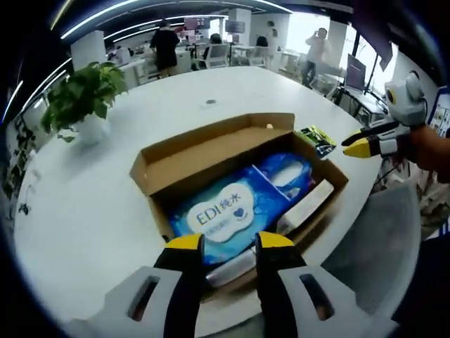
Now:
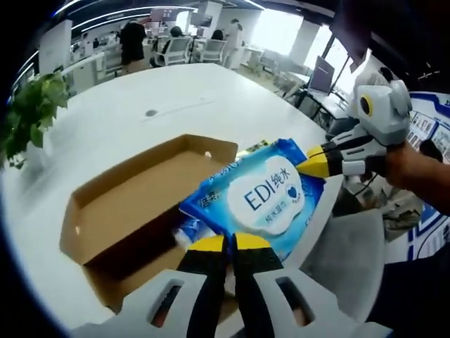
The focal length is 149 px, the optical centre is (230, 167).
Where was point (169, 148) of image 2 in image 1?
[235, 124]
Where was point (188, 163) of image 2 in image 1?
[254, 132]
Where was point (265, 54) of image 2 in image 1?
[301, 58]
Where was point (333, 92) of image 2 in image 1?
[369, 92]
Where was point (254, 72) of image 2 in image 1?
[294, 77]
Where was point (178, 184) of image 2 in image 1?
[250, 141]
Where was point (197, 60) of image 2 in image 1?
[238, 65]
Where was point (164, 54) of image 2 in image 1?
[205, 60]
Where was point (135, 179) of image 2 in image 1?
[205, 144]
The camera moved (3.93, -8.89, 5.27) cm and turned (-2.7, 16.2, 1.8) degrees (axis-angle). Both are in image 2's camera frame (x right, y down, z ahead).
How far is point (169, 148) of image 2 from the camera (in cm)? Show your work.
In image 1: (235, 124)
Lens distortion: small
With the camera's turn undone = (235, 124) rotated by (2.7, -16.2, -1.8) degrees = (190, 115)
Disparity in y = 115 - 148 = -33 px
Pixels from centre = 115 - 167 = -52 px
Depth = (focal length · move down - pixels from centre · move ahead) / disparity = (149 · (-8.89) - (-52) · 5.27) / (-33) = (-1324.61 - (-274.04)) / (-33) = -1050.57 / (-33) = 31.8 cm
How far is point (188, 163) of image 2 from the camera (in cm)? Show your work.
In image 1: (254, 132)
Lens distortion: small
With the camera's turn undone = (254, 132) rotated by (2.7, -16.2, -1.8) degrees = (210, 125)
Disparity in y = 125 - 163 = -38 px
Pixels from centre = 125 - 167 = -42 px
Depth = (focal length · move down - pixels from centre · move ahead) / disparity = (149 · (-8.89) - (-42) · 5.27) / (-38) = (-1324.61 - (-221.34)) / (-38) = -1103.27 / (-38) = 29.0 cm
